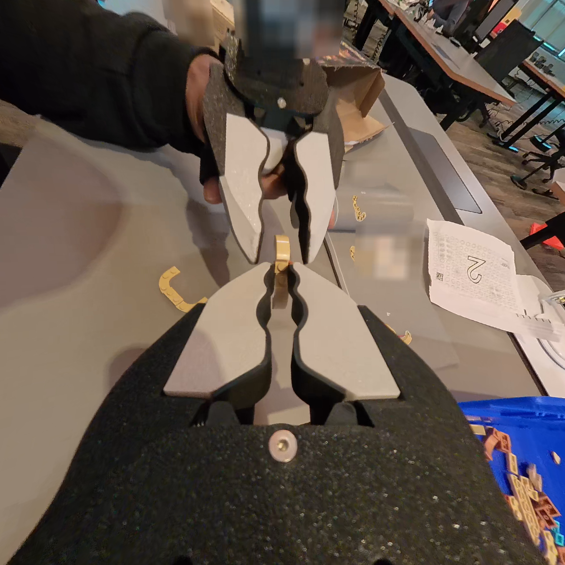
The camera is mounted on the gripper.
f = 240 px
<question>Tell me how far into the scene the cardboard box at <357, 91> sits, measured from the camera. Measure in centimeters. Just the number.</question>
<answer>49.5</answer>
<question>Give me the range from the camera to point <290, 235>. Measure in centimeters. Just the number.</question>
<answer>28.4</answer>
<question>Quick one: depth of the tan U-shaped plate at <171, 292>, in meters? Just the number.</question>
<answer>0.203</answer>
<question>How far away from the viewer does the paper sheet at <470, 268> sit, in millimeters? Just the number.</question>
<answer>350</answer>
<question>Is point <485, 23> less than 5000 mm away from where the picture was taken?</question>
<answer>yes</answer>
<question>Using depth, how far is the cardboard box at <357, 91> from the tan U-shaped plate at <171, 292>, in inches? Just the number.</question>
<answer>22.1</answer>
